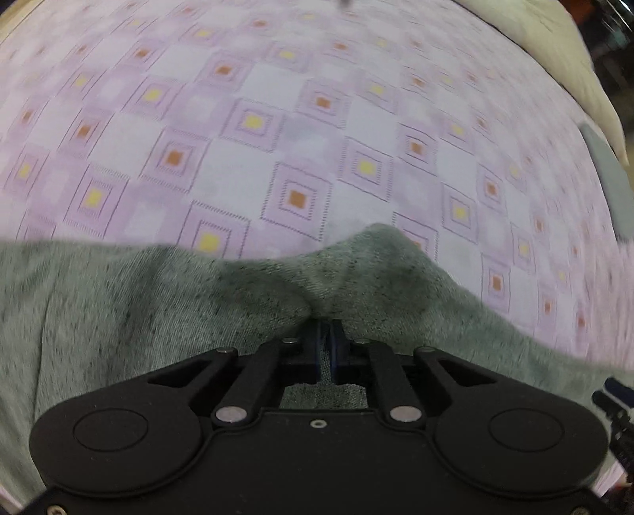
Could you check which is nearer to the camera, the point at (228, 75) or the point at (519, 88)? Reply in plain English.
Of the point at (228, 75) and the point at (519, 88), the shallower in depth is the point at (228, 75).

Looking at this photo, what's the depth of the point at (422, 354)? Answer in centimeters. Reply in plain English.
Looking through the camera, the point at (422, 354) is about 9.3 cm away.

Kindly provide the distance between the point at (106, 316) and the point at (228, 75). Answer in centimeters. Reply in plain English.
The actual distance between the point at (106, 316) and the point at (228, 75) is close to 17.3 cm.

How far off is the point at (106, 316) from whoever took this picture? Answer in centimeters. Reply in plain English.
The point at (106, 316) has a depth from the camera of 11.1 cm.

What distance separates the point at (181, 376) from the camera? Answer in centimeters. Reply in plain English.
The depth of the point at (181, 376) is 7.9 cm.

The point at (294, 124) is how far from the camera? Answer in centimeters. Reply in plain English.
The point at (294, 124) has a depth from the camera of 17.6 cm.

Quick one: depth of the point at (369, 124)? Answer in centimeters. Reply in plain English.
The point at (369, 124) appears at a camera distance of 19.3 cm.

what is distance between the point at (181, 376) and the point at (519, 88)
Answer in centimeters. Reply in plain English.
Going straight from the point at (181, 376) to the point at (519, 88) covers 52.8 cm.

